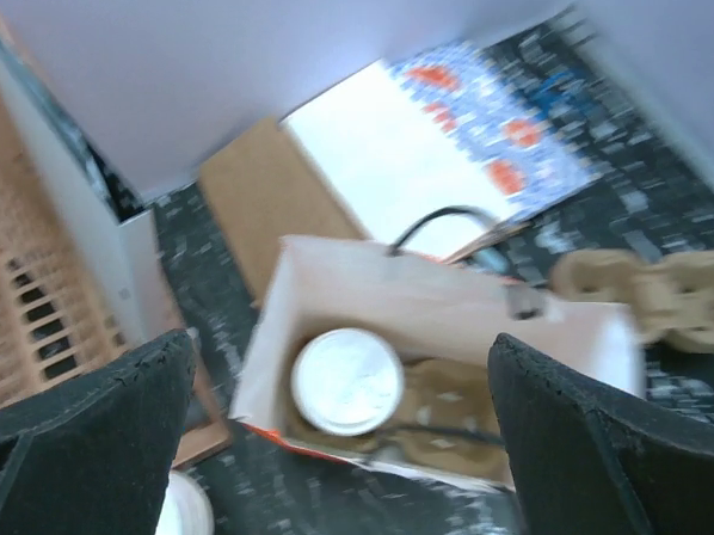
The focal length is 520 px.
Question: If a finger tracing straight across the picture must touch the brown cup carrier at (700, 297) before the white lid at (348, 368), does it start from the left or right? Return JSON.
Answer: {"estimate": "right"}

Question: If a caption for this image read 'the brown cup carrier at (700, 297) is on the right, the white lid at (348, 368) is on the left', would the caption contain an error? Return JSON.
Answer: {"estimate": "no"}

